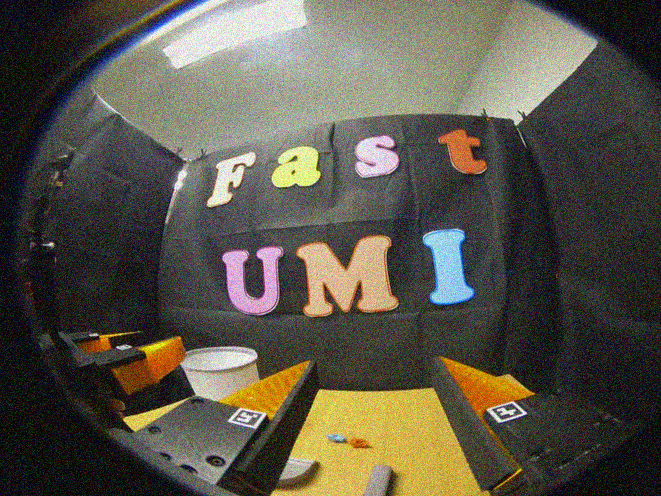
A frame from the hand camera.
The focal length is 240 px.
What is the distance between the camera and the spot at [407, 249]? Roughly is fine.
83cm.
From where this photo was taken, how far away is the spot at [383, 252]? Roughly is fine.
85cm.
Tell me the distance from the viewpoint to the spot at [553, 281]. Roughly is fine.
64cm.
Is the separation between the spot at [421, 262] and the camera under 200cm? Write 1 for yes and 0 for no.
1
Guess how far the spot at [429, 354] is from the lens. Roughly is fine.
72cm.
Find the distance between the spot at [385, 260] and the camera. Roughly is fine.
84cm.
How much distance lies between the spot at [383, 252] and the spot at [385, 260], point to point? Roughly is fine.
3cm.
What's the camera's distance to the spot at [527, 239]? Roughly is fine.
70cm.
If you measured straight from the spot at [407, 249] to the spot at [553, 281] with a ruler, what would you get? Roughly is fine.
66cm.
